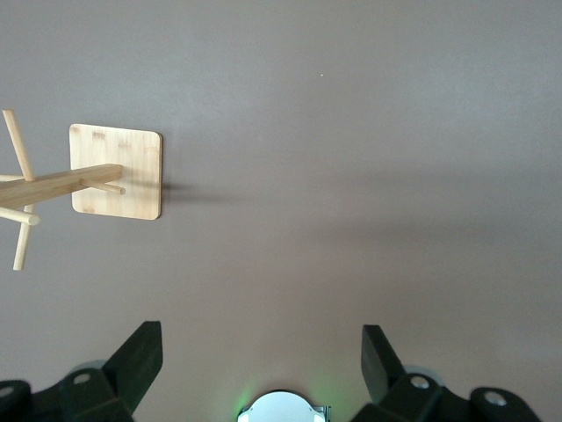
> distance from camera to the spot at pixel (147, 25) (mm)?
564 millimetres
> Okay, the spot at pixel (225, 397) versus the spot at pixel (159, 154): which one's closer to the camera?
The spot at pixel (159, 154)
> Depth of the spot at pixel (270, 46) from the viewer (mm)?
569 millimetres
> How far into the scene is the spot at pixel (371, 129), counting from the camera (mm)?
599 millimetres
